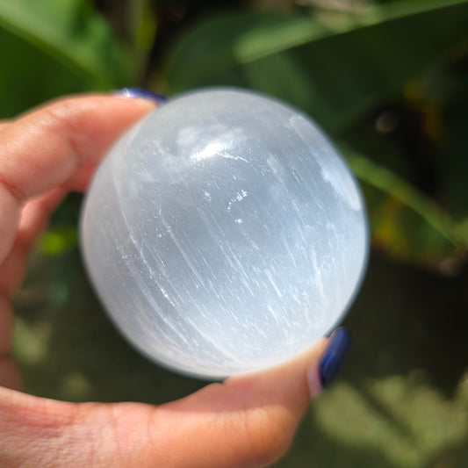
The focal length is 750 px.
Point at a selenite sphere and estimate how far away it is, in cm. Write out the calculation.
Pixel: (224, 234)
Edges: (219, 377), (232, 90)
Size in pixels = √((232 − 219)² + (377 − 90)²) = 287 px
Real size ≈ 6.4 cm
Distance from the camera = focal length × real size ÷ size in pixels = 750 × 6.4 ÷ 287 = 16.7 cm
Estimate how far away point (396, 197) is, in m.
0.238
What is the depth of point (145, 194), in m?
0.165
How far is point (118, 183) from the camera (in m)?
0.170
